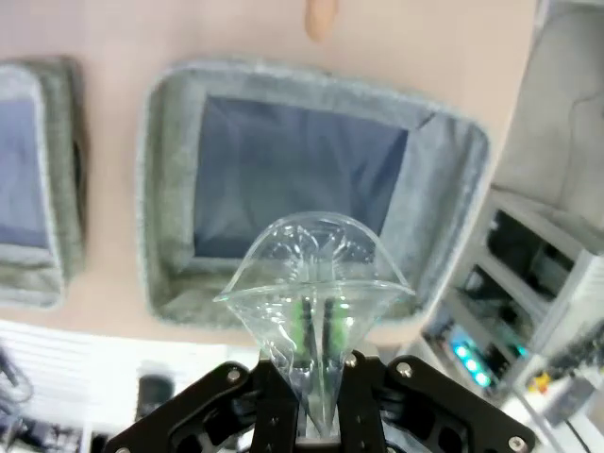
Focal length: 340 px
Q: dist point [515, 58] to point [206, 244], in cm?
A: about 41.9cm
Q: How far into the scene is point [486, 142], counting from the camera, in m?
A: about 0.269m
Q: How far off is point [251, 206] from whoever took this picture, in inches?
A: about 13.1in
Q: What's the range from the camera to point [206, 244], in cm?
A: about 34.0cm
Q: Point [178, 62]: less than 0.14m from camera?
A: no
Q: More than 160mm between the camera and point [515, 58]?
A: yes
